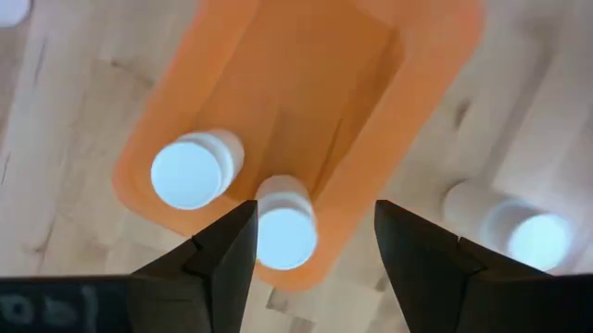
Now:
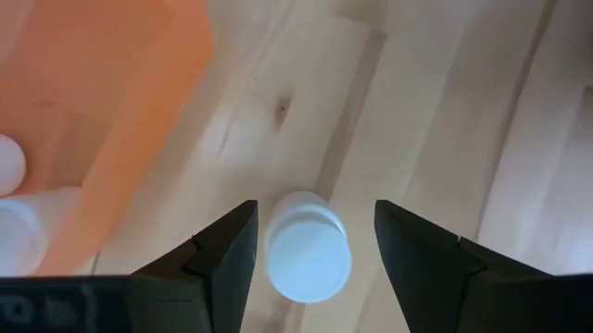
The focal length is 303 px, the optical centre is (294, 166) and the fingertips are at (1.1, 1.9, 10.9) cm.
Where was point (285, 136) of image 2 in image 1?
[461, 136]
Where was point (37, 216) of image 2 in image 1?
[311, 207]
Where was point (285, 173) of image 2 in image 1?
[457, 167]
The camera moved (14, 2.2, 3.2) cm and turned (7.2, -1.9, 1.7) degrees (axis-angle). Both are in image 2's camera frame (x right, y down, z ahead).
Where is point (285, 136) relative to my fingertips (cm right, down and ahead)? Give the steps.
Same point in image 1: (461, 136)
Lens distortion: small
With the camera's turn undone = (461, 136) rotated by (-7.2, 1.9, -1.7) degrees = (473, 169)
Shift in x = 473 - 285 = 188 px
Pixels from centre = 473 - 294 = 179 px
Depth = (focal length * move right - pixels from centre * move ahead) / shift = (303 * 14 - 179 * 3.2) / 188 = (4242 - 572.8) / 188 = 3669.2 / 188 = 19.5 cm
Right of the camera = (x - centre x) * depth / focal length = (285 - 294) * 19.5 / 303 = -0.6 cm
Down from the camera = (y - centre y) * depth / focal length = (136 - 166) * 19.5 / 303 = -1.9 cm
Offset = (right, down, depth) - fingertips = (-0.6, -1.9, 19.5) - (1.1, 1.9, 10.9) = (-1.7, -3.8, 8.6) cm
Between the fingers? no
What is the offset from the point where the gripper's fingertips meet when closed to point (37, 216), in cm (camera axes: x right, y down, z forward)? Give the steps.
Same point in image 1: (311, 207)
Lens distortion: small
With the camera's turn undone = (311, 207) rotated by (-7.2, 1.9, -1.7) degrees = (323, 246)
Shift in x = 323 - 37 = 286 px
Pixels from centre = 323 - 294 = 29 px
Depth = (focal length * move right - pixels from centre * move ahead) / shift = (303 * 14 - 29 * 3.2) / 286 = (4242 - 92.8) / 286 = 4149.2 / 286 = 14.5 cm
Right of the camera ~ -12.5 cm
Down from the camera ~ 2.5 cm
Offset = (right, down, depth) - fingertips = (-12.5, 2.5, 14.5) - (1.1, 1.9, 10.9) = (-13.6, 0.6, 3.6) cm
Between the fingers? no
